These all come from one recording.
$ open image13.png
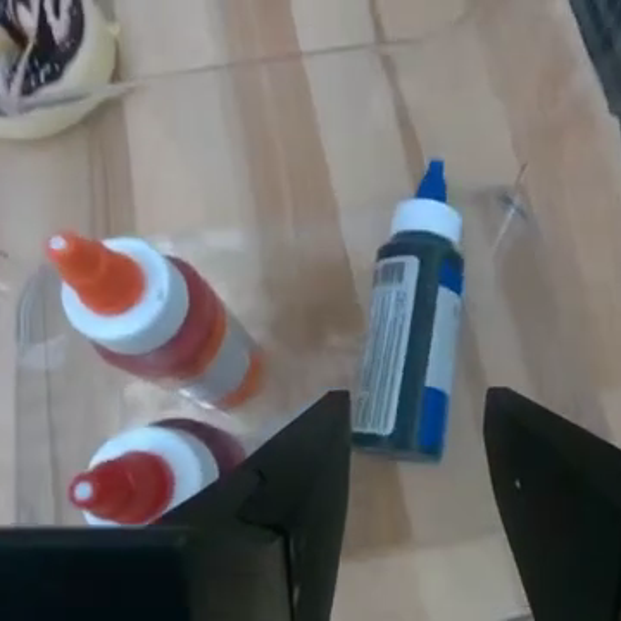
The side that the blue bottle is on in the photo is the right.
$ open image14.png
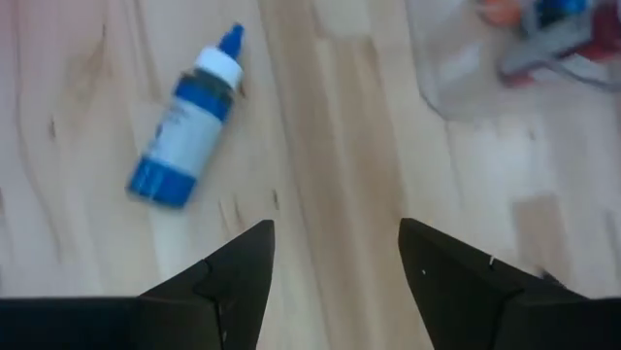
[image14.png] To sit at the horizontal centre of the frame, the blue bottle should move right.
